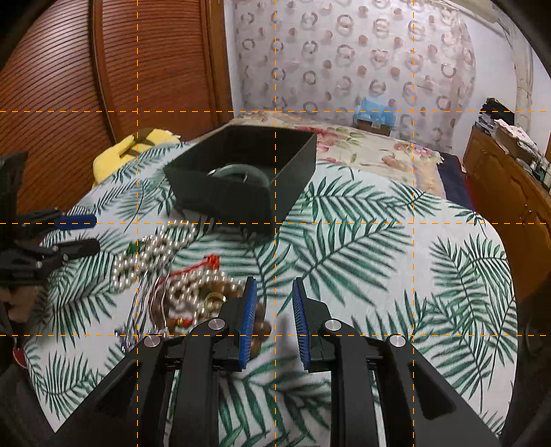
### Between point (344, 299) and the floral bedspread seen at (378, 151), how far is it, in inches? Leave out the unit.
41.7

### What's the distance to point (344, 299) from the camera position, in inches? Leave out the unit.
5.8

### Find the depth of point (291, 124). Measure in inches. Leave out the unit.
47.0

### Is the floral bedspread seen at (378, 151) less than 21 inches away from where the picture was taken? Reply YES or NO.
NO

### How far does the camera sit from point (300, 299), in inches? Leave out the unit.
4.0

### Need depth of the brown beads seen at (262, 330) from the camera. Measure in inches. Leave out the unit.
5.0

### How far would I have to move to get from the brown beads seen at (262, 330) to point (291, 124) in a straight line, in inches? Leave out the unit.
51.0

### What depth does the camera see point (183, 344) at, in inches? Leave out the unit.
2.7

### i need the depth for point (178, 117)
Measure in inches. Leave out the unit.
37.9

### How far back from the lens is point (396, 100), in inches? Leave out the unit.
54.5

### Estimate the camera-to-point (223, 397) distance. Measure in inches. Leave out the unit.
4.0

